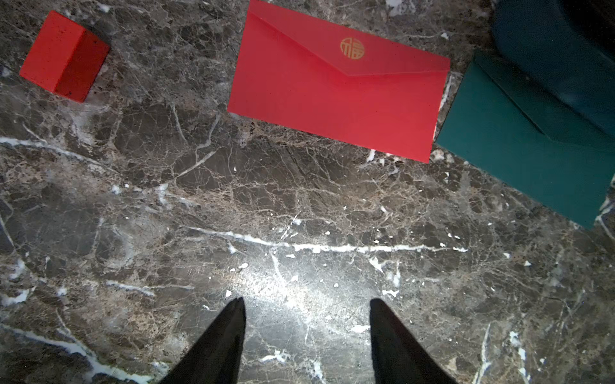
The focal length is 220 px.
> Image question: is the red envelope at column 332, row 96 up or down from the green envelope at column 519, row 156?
Up.
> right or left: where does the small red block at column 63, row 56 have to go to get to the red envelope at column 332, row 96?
Right.
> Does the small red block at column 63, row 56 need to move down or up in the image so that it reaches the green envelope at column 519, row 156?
Down.
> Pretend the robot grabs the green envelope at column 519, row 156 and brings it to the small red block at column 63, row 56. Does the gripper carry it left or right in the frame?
Left.
